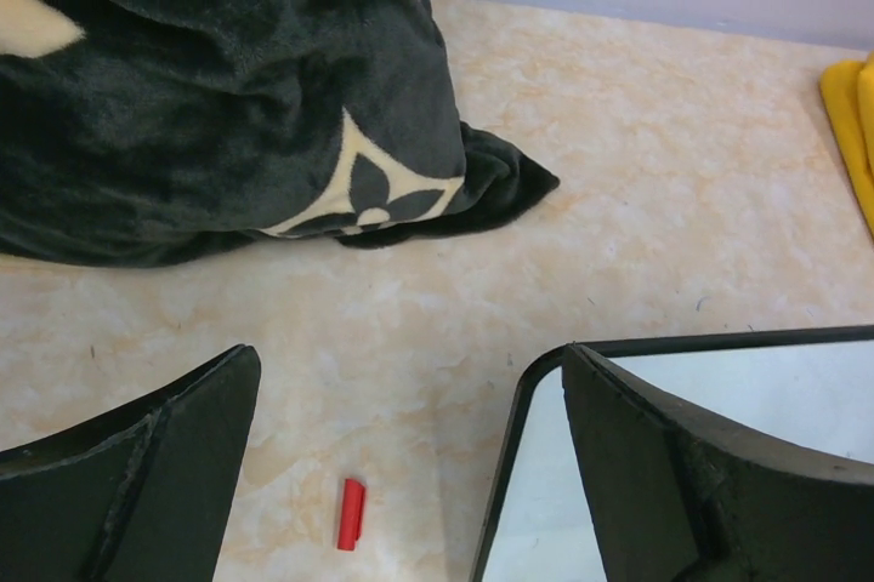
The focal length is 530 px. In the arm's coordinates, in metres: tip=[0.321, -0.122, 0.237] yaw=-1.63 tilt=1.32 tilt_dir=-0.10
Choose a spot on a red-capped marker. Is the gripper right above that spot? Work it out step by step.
Red-capped marker: pixel (352, 512)
Where the gripper would land: (354, 465)
Gap right in the picture ≈ 0.000 m
Gap up in the picture ≈ -0.029 m
Picture right, in the arm's axes = (cos(yaw), sin(yaw)) = (cos(-1.63), sin(-1.63)) = (-0.059, -0.998)
Picture up, in the arm's axes = (-sin(yaw), cos(yaw)) = (0.998, -0.059)
Move = gap right × picture right + gap up × picture up = 0.000 × (-0.059, -0.998) + (-0.029) × (0.998, -0.059) = (-0.029, 0.002) m
Goal = tip + move = (0.321, -0.122) + (-0.029, 0.002) = (0.292, -0.120) m
Length of the move = √((-0.029)² + 0.002²) = 0.029 m
Lined up (within 0.02 m)? 0.029 ≥ 0.02, so no
